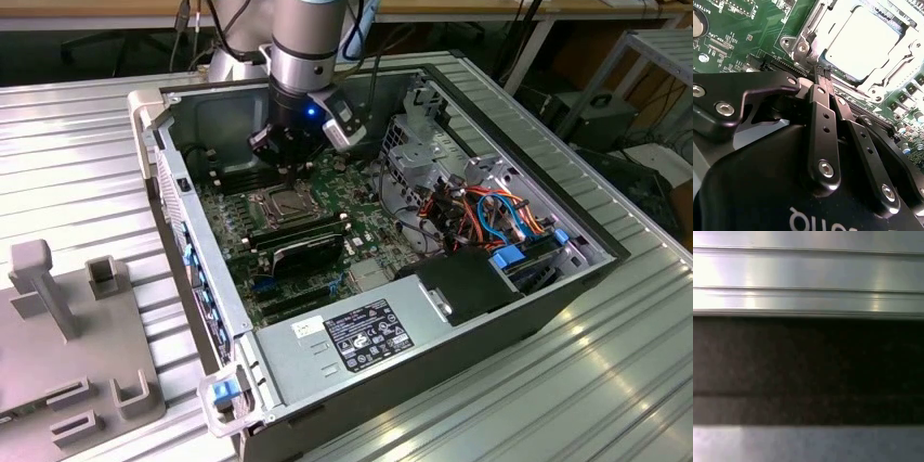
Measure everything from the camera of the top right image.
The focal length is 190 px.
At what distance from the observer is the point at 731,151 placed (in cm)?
7.4

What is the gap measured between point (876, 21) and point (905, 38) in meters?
0.03

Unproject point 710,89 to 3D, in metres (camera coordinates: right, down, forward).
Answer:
(-0.041, -0.011, 0.078)

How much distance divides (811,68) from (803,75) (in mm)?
11

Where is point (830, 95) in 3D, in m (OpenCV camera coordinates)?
(0.015, -0.014, 0.135)

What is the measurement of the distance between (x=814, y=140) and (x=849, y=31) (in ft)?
0.30

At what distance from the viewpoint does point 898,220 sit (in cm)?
7.5

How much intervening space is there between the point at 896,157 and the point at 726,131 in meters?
0.09

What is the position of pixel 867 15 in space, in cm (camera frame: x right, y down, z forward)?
(3.9, -6.6, 12.5)

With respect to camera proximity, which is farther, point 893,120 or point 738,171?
point 893,120

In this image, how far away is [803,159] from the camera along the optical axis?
0.241ft

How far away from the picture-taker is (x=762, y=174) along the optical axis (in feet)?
0.21

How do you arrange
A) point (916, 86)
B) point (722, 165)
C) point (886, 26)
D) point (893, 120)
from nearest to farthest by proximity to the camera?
point (722, 165) → point (886, 26) → point (916, 86) → point (893, 120)

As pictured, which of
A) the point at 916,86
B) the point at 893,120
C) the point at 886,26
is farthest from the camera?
the point at 893,120

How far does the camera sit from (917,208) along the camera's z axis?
87 mm

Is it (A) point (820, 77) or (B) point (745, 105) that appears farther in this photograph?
(A) point (820, 77)

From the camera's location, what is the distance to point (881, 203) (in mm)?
69

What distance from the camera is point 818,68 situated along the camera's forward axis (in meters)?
0.15

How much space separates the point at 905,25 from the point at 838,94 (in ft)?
0.23

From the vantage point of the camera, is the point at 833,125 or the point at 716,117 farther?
the point at 833,125

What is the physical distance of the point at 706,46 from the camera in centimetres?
14.9

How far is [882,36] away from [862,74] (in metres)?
0.03

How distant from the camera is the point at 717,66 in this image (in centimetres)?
15.9
